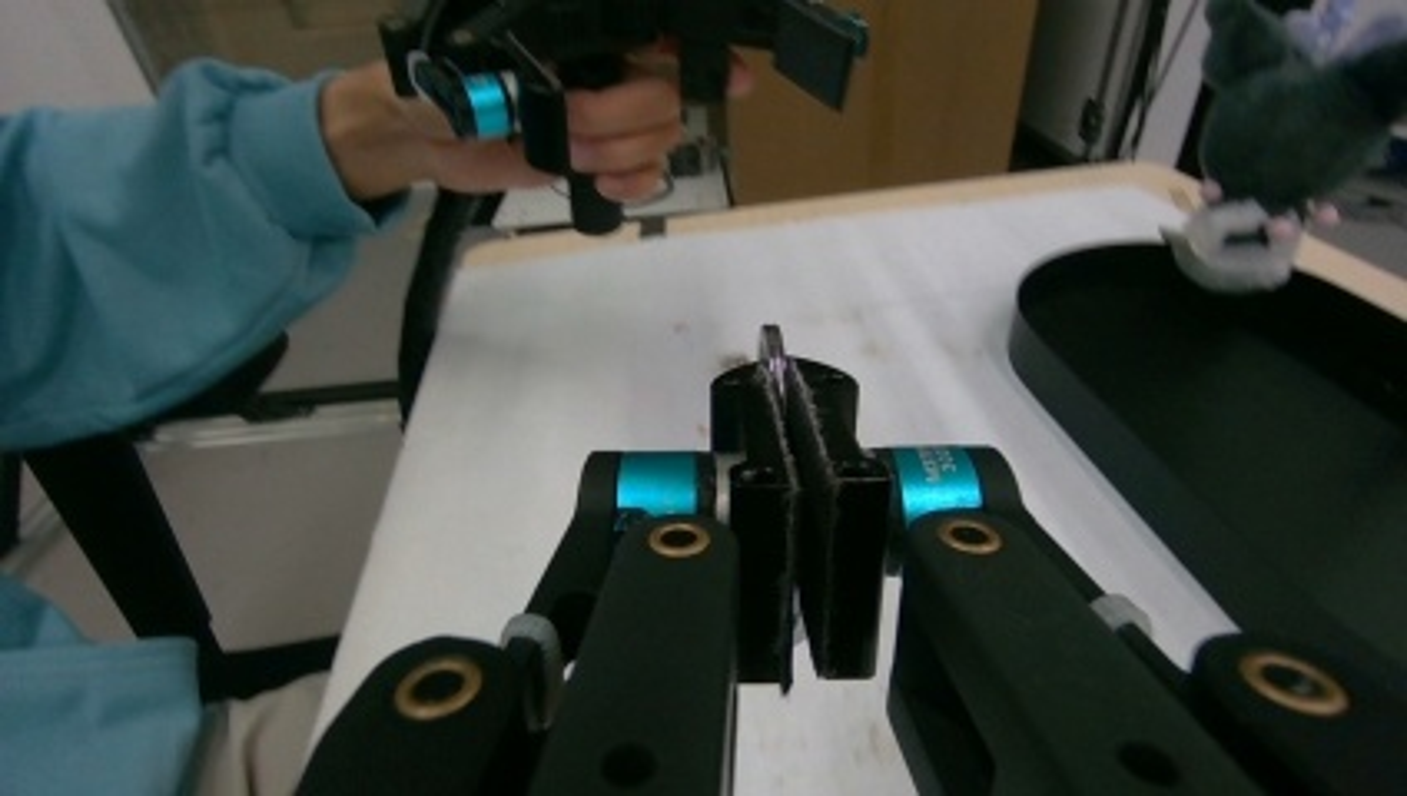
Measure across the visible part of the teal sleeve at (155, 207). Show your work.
Actual span: about 13.9 cm
Endpoints: (126, 106), (206, 384)
Span in pixels = sqrt((206 - 126)^2 + (384 - 106)^2) = 289 px
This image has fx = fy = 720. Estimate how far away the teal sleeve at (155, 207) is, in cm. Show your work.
Depth = focal length * actual span / span in pixels = 720 * 13.9 / 289 = 34.6 cm
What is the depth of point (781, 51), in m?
0.241
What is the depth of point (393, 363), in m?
1.692
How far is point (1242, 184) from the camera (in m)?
0.322
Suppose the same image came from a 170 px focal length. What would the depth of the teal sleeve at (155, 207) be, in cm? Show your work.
Depth = focal length * actual span / span in pixels = 170 * 13.9 / 289 = 8.2 cm
